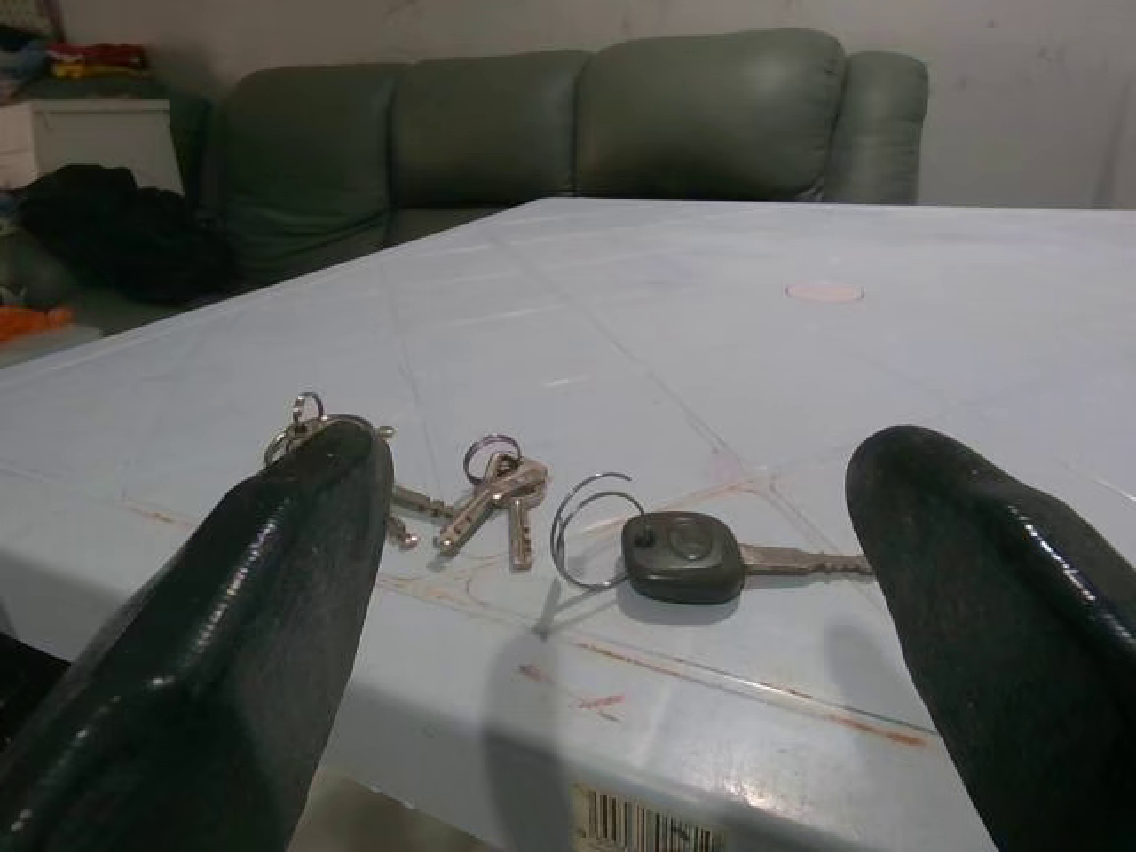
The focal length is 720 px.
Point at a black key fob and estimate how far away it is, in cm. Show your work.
Pixel: (680, 554)
Opposite edges: (623, 557), (741, 557)
Span in the image = 741 - 623 = 118 px
Real span ≈ 3.2 cm
Distance = focal length * real span / span in the image = 720 * 3.2 / 118 = 19.5 cm
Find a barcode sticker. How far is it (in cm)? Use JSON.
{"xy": [613, 824], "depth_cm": 15.0}
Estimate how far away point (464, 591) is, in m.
0.197
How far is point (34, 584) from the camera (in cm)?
21.9
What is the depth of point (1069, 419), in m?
0.281
